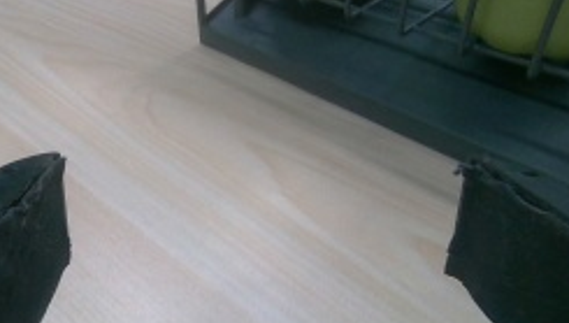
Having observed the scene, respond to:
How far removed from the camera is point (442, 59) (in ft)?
0.82

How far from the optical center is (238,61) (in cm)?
29.5

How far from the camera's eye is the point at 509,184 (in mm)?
90

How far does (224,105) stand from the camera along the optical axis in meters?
0.26

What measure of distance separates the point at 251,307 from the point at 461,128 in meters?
0.12

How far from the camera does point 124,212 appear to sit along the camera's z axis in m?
0.21

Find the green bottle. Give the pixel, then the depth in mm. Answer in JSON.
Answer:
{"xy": [521, 1], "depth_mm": 193}

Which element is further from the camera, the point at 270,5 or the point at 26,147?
the point at 270,5

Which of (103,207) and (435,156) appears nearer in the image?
(103,207)

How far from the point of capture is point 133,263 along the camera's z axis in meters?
0.19

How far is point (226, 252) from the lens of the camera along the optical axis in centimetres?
19.3

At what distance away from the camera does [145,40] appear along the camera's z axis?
314 mm

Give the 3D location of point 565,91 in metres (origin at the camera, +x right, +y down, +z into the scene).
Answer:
(0.116, -0.030, 0.228)

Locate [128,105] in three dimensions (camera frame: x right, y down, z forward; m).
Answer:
(-0.084, -0.030, 0.262)

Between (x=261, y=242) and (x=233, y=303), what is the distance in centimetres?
2.8

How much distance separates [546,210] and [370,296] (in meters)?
0.11

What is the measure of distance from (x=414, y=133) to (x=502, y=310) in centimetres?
15.5

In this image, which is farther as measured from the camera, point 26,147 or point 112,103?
point 112,103
